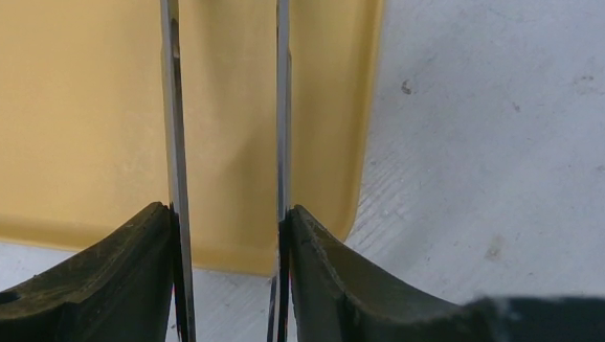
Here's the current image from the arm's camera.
[request] which of pixel (342, 226) and pixel (164, 233) does the camera see from farther away
[reply] pixel (342, 226)
[request] How far is pixel (30, 243) from me, looking through this camera, in cm? Just the number.
[reply] 19.4
[request] quick q: pixel (570, 45) under 15 centimetres from the cam?
[reply] No
[request] Could you work out the distance between pixel (579, 42) and pixel (342, 226), in cm? Just the number.
[reply] 12.1
[request] What's the depth to pixel (419, 99), in cm? Just the number.
[reply] 19.9
[request] the depth at pixel (590, 276), in cm? Just the number.
[reply] 21.4
[request] How far off is pixel (579, 42) from whoever took this picture, in cm? Just the number.
[reply] 19.7
